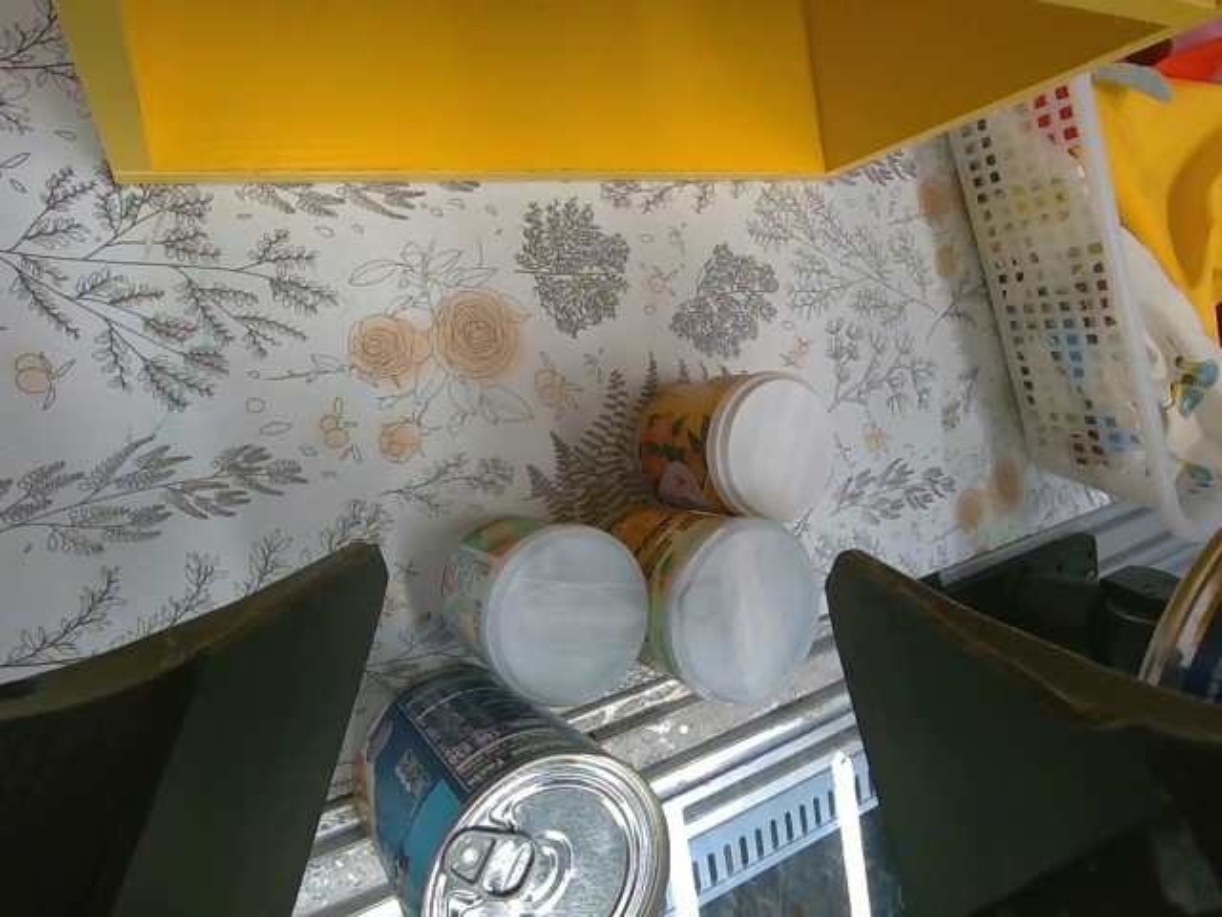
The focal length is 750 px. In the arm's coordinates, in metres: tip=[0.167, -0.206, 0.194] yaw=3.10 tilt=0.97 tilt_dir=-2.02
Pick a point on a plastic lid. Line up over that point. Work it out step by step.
Plastic lid: pixel (566, 616)
Where the gripper would land: (383, 505)
Offset right in the picture ≈ 0.050 m
Offset up in the picture ≈ -0.039 m
Picture right, in the arm's axes = (cos(yaw), sin(yaw)) = (cos(3.10), sin(3.10)) = (-0.999, 0.042)
Picture up, in the arm's axes = (-sin(yaw), cos(yaw)) = (-0.042, -0.999)
Move = offset right × picture right + offset up × picture up = 0.050 × (-0.999, 0.042) + (-0.039) × (-0.042, -0.999) = (-0.048, 0.041) m
Goal = tip + move = (0.167, -0.206) + (-0.048, 0.041) = (0.119, -0.165) m
Distance to move = √((-0.048)² + 0.041²) = 0.063 m
Lined up to begin with (within 0.02 m)? 0.063 ≥ 0.02, so no
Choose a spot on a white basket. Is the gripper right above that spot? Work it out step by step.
White basket: pixel (1041, 201)
Where the gripper would land: (383, 505)
Offset right in the picture ≈ 0.352 m
Offset up in the picture ≈ 0.168 m
Picture right, in the arm's axes = (cos(yaw), sin(yaw)) = (cos(3.10), sin(3.10)) = (-0.999, 0.042)
Picture up, in the arm's axes = (-sin(yaw), cos(yaw)) = (-0.042, -0.999)
Move = offset right × picture right + offset up × picture up = 0.352 × (-0.999, 0.042) + 0.168 × (-0.042, -0.999) = (-0.359, -0.153) m
Goal = tip + move = (0.167, -0.206) + (-0.359, -0.153) = (-0.192, -0.359) m
Distance to move = √((-0.359)² + (-0.153)²) = 0.390 m
Lined up (within 0.02 m)? 0.390 ≥ 0.02, so no
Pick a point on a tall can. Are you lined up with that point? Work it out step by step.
Tall can: pixel (499, 812)
Where the gripper would land: (383, 505)
Offset right in the picture ≈ 0.010 m
Offset up in the picture ≈ -0.088 m
Picture right, in the arm's axes = (cos(yaw), sin(yaw)) = (cos(3.10), sin(3.10)) = (-0.999, 0.042)
Picture up, in the arm's axes = (-sin(yaw), cos(yaw)) = (-0.042, -0.999)
Move = offset right × picture right + offset up × picture up = 0.010 × (-0.999, 0.042) + (-0.088) × (-0.042, -0.999) = (-0.006, 0.088) m
Goal = tip + move = (0.167, -0.206) + (-0.006, 0.088) = (0.161, -0.118) m
Distance to move = √((-0.006)² + 0.088²) = 0.088 m
Lined up (within 0.02 m)? 0.088 ≥ 0.02, so no
